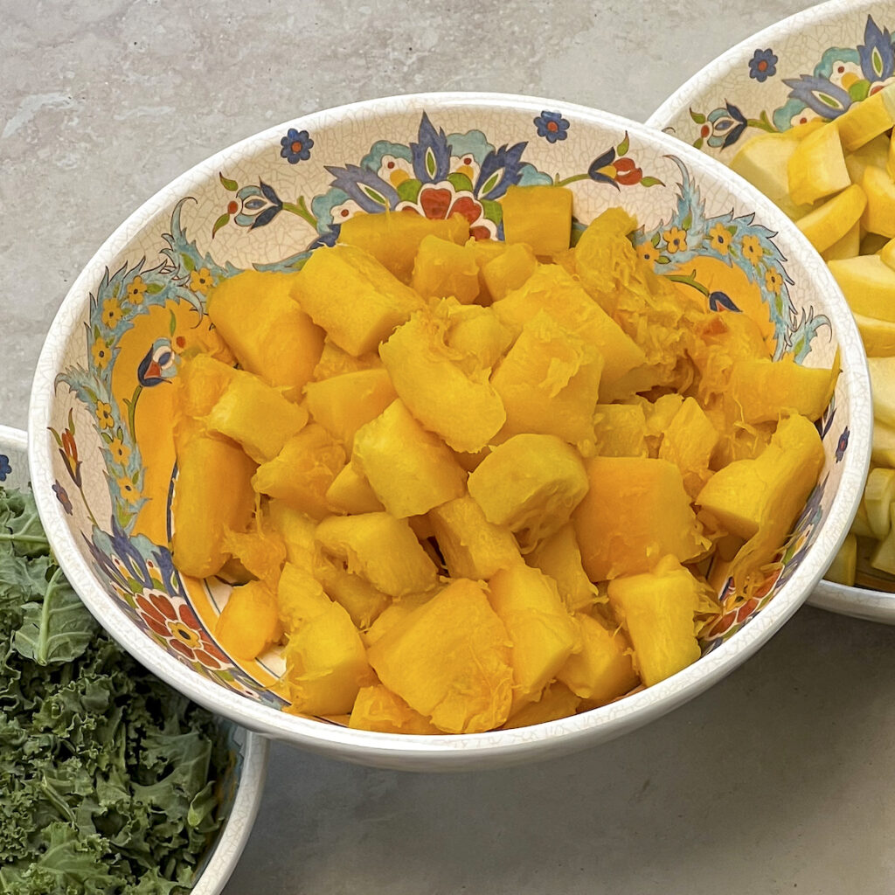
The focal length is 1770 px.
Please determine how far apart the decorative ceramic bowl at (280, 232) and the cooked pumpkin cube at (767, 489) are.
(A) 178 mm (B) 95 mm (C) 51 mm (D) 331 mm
A
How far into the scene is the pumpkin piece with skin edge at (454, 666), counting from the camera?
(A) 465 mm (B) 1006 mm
A
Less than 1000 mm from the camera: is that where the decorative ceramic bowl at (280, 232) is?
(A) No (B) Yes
B
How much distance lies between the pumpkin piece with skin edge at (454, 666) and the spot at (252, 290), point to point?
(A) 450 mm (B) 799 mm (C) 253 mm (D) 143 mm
D
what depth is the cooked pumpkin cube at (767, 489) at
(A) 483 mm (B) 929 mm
A
